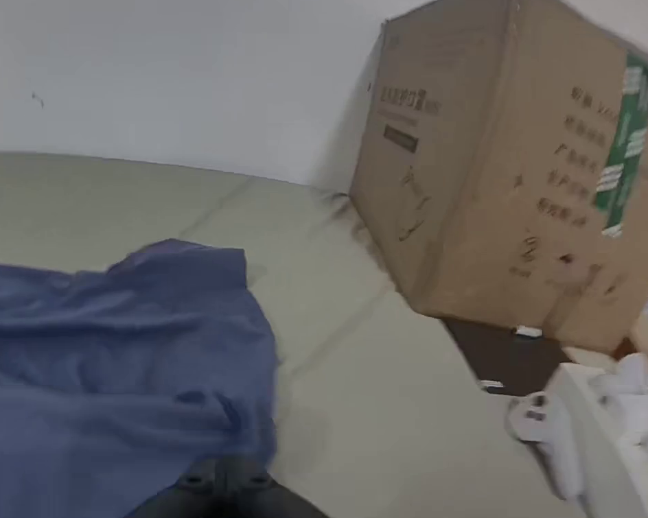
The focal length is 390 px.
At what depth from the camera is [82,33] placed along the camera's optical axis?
2.629 feet

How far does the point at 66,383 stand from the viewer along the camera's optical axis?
25.2cm

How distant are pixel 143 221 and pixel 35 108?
0.684 metres

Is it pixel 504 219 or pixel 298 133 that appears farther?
pixel 298 133

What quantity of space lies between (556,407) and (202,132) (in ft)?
3.202

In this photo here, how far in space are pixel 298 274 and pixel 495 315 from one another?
12.75 inches

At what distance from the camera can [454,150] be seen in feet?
1.788

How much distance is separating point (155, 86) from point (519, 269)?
932 millimetres

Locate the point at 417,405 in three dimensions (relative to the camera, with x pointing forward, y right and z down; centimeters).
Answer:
(38.4, 10.2, 14.7)

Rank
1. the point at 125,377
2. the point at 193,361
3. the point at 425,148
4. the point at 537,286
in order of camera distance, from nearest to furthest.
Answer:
the point at 125,377 → the point at 193,361 → the point at 537,286 → the point at 425,148

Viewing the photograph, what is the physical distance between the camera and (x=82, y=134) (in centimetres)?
91.5

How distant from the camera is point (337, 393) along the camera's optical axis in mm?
367

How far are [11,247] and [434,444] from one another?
58.2 cm

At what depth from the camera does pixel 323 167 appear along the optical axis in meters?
1.074

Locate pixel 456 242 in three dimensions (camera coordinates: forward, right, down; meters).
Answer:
(0.538, 0.188, -0.025)

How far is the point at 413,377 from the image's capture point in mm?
427

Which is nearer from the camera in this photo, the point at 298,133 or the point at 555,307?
the point at 555,307

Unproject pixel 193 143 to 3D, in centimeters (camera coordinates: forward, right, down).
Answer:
(98.9, -33.8, -32.0)

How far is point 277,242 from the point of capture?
0.656 meters

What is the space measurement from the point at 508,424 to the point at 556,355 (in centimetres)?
26.3

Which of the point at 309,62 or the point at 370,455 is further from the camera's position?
the point at 309,62

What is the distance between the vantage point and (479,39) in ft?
1.585

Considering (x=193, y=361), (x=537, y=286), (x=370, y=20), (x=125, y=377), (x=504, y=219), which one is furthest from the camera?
(x=370, y=20)
